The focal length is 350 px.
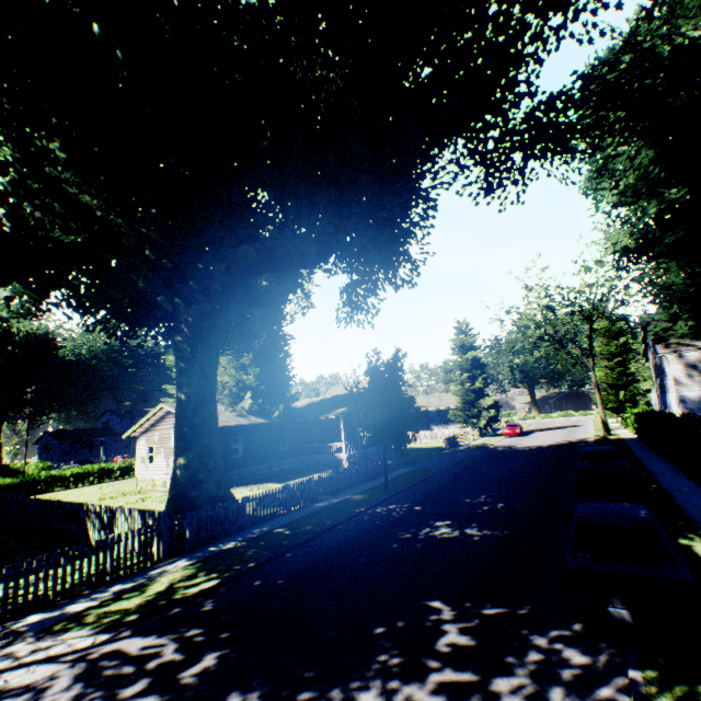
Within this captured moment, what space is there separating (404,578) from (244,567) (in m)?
4.68

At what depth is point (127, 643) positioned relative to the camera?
709cm

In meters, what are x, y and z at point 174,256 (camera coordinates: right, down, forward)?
(-5.43, -2.89, 10.82)

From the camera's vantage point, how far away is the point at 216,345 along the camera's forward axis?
15.9 m

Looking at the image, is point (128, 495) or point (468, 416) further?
point (468, 416)

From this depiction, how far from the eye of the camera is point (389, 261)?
72.3 ft

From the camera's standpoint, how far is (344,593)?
8312 mm

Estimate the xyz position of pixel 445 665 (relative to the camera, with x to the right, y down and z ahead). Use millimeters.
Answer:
(1526, 5071, 5645)

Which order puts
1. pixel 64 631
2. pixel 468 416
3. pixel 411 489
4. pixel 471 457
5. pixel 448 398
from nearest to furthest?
pixel 64 631, pixel 411 489, pixel 471 457, pixel 468 416, pixel 448 398

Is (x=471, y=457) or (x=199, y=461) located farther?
(x=471, y=457)

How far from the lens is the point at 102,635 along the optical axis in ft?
24.5

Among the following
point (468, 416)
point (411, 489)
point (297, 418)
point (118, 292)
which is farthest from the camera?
point (468, 416)

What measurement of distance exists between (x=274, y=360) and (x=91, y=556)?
78.9 feet

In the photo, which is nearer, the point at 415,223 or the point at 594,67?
the point at 594,67

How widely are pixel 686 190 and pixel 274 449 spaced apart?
33.7 metres

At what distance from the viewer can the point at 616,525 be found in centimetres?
667

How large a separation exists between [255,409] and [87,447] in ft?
183

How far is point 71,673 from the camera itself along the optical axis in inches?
249

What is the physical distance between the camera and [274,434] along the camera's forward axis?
3030 centimetres

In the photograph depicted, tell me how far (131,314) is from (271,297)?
7.08 m

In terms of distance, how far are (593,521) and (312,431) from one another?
29.8 metres

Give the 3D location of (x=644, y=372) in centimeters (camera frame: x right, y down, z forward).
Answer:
(6503, 496, 7750)

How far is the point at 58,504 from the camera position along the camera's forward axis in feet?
54.4
